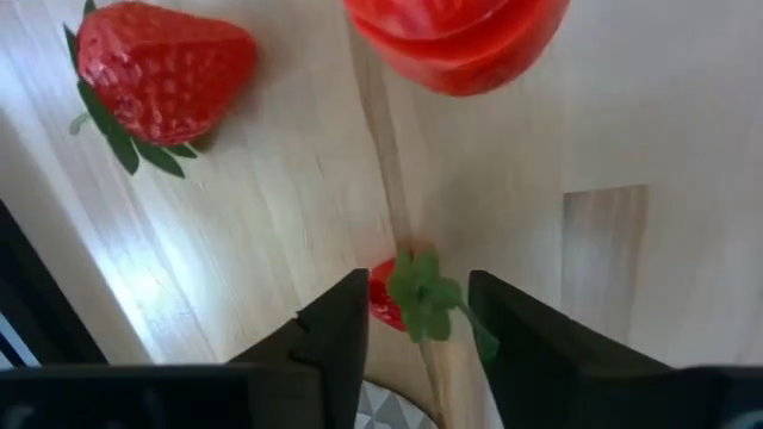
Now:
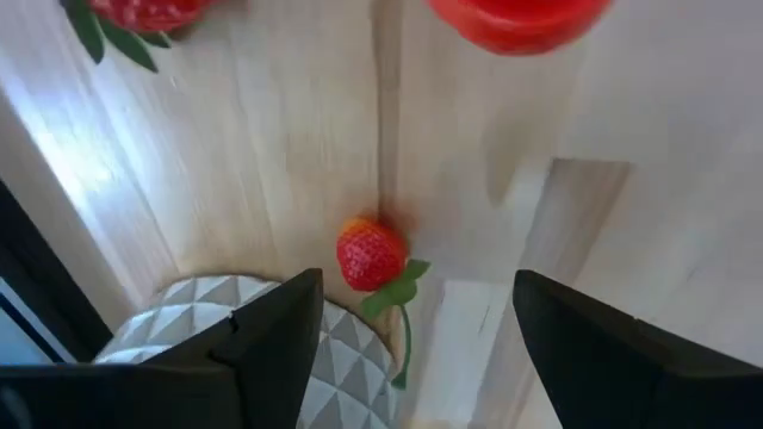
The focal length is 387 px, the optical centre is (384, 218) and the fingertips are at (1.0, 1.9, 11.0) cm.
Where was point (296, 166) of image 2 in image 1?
[316, 242]
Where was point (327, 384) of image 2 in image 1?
out of view
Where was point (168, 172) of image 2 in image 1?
[203, 266]
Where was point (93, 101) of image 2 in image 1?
[139, 216]
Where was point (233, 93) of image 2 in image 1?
[253, 186]
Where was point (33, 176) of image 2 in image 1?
[98, 299]
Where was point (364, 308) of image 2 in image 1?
[411, 389]
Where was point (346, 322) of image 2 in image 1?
[391, 403]
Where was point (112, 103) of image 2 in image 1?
[153, 212]
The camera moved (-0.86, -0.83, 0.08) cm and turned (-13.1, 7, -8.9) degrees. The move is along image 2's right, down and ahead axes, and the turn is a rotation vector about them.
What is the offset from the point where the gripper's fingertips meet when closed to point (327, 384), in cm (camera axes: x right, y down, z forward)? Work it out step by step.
Same point in image 1: out of view, so can't triangulate
Estimated depth: about 12.8 cm
Right of the camera = (x - centre x) * depth / focal length = (327 - 384) * 12.8 / 387 = -1.9 cm
Down from the camera = (y - centre y) * depth / focal length = (384 - 218) * 12.8 / 387 = 5.5 cm
From the fingertips = (right, down, depth) - fingertips = (-1.9, 5.5, 12.8) - (1.0, 1.9, 11.0) = (-2.9, 3.6, 1.8) cm
If I closed now, would that point be between the fingertips? no
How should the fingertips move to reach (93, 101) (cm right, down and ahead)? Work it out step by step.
Same point in image 1: (139, 216)
Lens distortion: small
Corrected for the turn = (139, 216) rotated by (13.1, -7, 8.9) degrees = (66, 74)
Parallax in x = 66 - 93 = -27 px
Pixels from centre = 66 - 384 = -318 px
Depth = (focal length * move right - pixels from centre * move ahead) / parallax = (387 * (-0.86) - (-318) * 0.08) / (-27) = (-332.82 - (-25.44)) / (-27) = -307.38 / (-27) = 11.4 cm
Right of the camera = (x - centre x) * depth / focal length = (93 - 384) * 11.4 / 387 = -8.6 cm
Down from the camera = (y - centre y) * depth / focal length = (101 - 218) * 11.4 / 387 = -3.4 cm
From the fingertips = (right, down, depth) - fingertips = (-8.6, -3.4, 11.4) - (1.0, 1.9, 11.0) = (-9.6, -5.3, 0.4) cm
If I closed now, would that point be between the fingertips? no
